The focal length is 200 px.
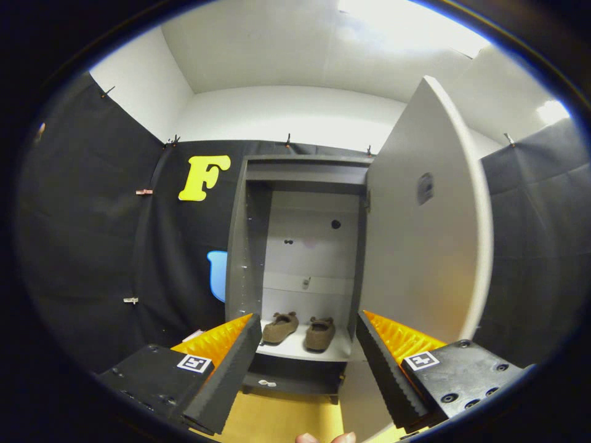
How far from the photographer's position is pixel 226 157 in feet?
3.267

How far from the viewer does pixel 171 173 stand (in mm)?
965

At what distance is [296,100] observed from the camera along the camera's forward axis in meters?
1.171

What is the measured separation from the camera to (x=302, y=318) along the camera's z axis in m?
0.698

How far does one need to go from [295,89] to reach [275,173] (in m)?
1.231

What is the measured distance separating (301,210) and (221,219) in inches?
15.53

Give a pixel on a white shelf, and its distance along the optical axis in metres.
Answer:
[289,346], 0.426 metres

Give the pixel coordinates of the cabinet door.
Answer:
(428, 245)

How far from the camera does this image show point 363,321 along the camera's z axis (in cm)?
11.9

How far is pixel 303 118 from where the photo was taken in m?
1.121

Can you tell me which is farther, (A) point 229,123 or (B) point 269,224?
(A) point 229,123

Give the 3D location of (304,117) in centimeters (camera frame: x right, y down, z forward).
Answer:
(4.4, -75.5, 112.3)

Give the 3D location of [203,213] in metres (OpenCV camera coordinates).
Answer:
(-0.450, -0.050, 0.915)

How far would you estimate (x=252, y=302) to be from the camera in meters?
0.609

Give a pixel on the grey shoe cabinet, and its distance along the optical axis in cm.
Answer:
[247, 245], 56.4 cm

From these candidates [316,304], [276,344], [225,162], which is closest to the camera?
[276,344]

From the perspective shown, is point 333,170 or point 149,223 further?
point 149,223

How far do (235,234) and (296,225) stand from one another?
0.329m

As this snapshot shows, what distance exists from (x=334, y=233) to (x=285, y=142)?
66.2 centimetres

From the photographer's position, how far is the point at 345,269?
710mm
